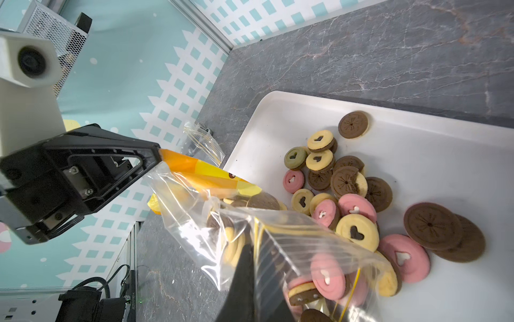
From the camera's view, the hand is located, with respect to the tray at 445,161, on the left.
As viewed by the camera, the ziploc bag at 215,191 sits, relative to the gripper fingers, on the left.
